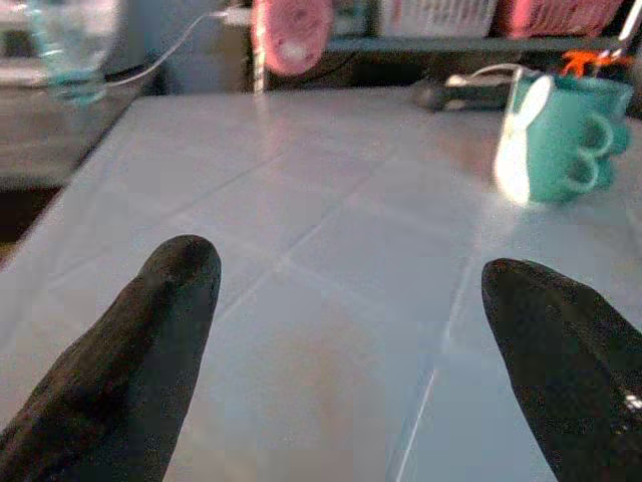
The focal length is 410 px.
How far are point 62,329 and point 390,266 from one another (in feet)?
0.60

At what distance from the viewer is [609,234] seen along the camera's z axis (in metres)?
0.30

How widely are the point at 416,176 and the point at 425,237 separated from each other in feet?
0.38

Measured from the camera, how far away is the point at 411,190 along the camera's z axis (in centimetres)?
35.8

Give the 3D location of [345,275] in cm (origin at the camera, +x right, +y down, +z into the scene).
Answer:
(1.2, 2.0, 24.7)

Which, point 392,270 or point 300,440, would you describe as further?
point 392,270

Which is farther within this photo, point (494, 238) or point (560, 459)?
point (494, 238)

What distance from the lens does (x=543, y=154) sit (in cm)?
30.8

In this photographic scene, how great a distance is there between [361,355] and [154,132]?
1.428 ft

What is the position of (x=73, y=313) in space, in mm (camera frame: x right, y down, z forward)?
(-134, 38, 215)

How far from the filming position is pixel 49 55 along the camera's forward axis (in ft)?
1.88

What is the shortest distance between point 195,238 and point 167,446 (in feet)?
0.14

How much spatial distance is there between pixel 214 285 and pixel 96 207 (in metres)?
0.28

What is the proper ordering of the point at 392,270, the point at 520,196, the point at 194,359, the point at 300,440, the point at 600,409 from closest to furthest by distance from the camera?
the point at 600,409 < the point at 194,359 < the point at 300,440 < the point at 392,270 < the point at 520,196

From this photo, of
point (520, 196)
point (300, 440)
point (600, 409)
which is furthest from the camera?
point (520, 196)

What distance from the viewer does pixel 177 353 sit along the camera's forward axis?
7.4cm

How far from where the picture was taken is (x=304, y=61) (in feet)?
2.17

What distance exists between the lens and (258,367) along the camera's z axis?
184mm

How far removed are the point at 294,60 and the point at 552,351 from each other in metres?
0.66

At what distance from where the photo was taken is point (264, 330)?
20.4cm

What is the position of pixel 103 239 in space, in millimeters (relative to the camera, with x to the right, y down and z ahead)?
(-154, -2, 282)

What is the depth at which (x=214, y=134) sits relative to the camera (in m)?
0.50

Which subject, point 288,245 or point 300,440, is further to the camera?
point 288,245
